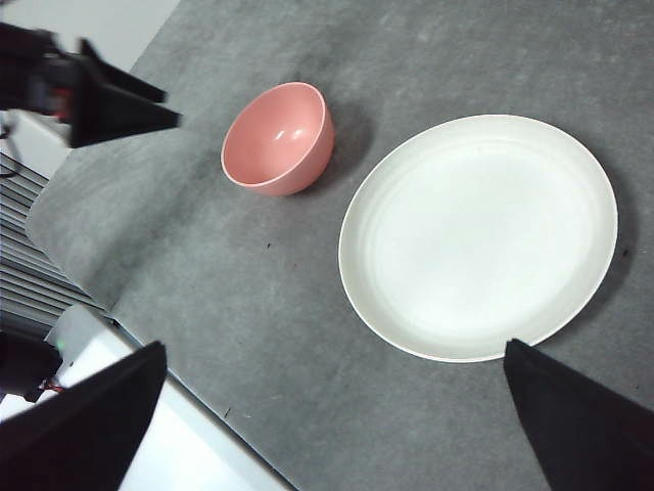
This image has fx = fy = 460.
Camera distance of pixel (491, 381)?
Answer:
about 31.2 centimetres
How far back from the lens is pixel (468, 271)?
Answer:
about 34.8 centimetres
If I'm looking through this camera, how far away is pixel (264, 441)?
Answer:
about 37.3 centimetres
